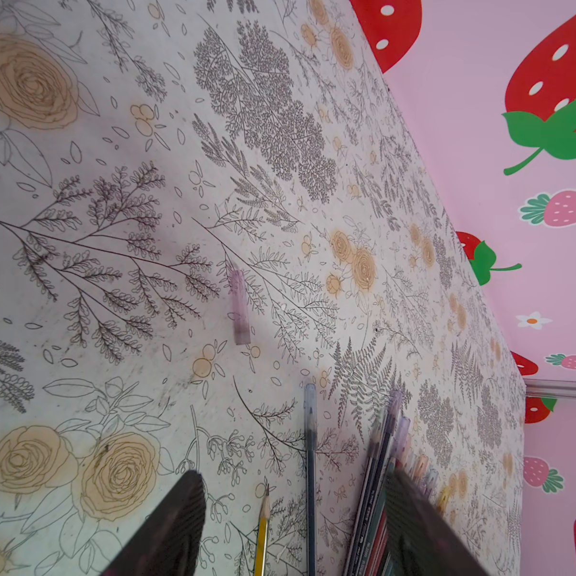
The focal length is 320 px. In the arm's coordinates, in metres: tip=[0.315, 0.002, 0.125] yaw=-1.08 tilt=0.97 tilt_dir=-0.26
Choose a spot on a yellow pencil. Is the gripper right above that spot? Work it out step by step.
Yellow pencil: at (267, 510)
Spot straight below the gripper: (150, 428)
Error right in the picture ≈ 0.081 m
Error up in the picture ≈ -0.060 m
Picture right, in the arm's axes = (cos(yaw), sin(yaw)) = (cos(-1.08), sin(-1.08)) = (0.471, -0.882)
Picture up, in the arm's axes = (-sin(yaw), cos(yaw)) = (0.882, 0.471)
Move = error right × picture right + error up × picture up = 0.081 × (0.471, -0.882) + (-0.060) × (0.882, 0.471) = (-0.015, -0.100) m
Goal = tip + move = (0.315, 0.002) + (-0.015, -0.100) = (0.300, -0.098) m
Length of the move = √((-0.015)² + (-0.100)²) = 0.101 m
Lined up (within 0.02 m)? 0.101 ≥ 0.02, so no
